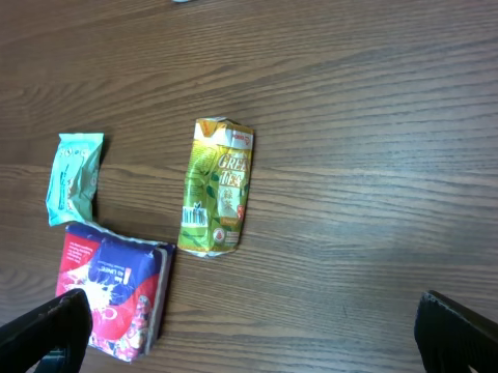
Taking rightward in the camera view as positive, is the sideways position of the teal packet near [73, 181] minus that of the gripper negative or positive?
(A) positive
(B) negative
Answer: B
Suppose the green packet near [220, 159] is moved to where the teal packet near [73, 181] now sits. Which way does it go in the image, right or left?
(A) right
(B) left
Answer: B
